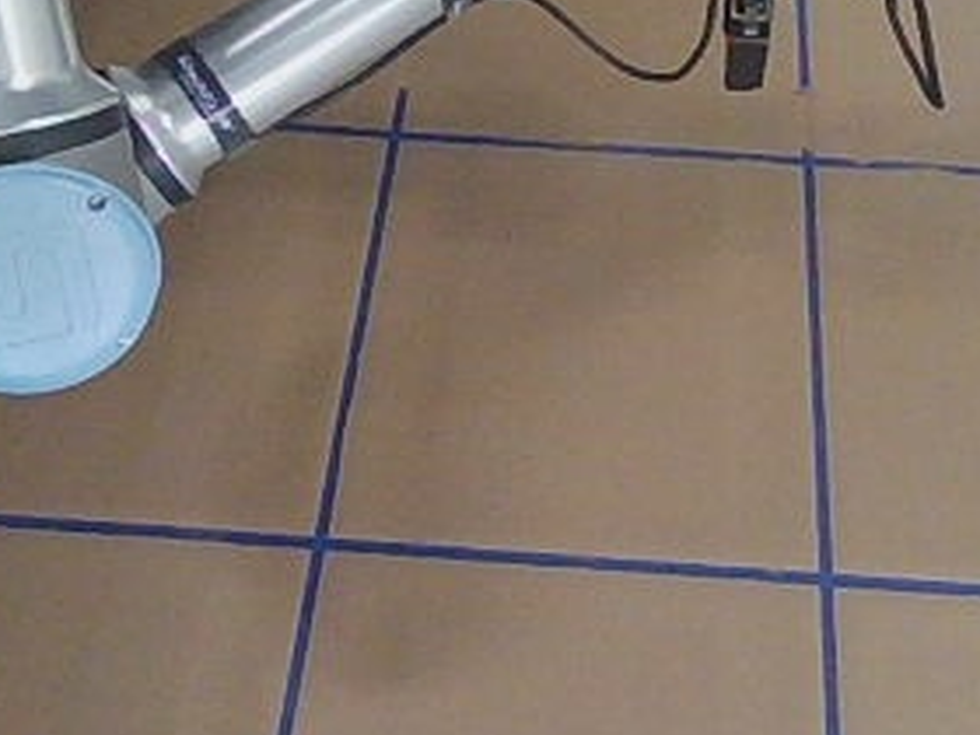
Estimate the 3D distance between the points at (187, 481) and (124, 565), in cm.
7.9
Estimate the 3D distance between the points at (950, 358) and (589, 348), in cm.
31.2
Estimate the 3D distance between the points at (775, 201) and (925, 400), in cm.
23.1
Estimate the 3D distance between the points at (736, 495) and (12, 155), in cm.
65.5
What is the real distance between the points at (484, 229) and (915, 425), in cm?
41.5
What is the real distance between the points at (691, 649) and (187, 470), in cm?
42.9
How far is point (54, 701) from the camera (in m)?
0.956
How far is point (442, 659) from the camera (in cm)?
97.4
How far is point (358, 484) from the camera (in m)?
1.052
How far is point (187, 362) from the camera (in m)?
1.118
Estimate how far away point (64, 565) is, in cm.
101.0
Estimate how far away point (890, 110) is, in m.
1.271
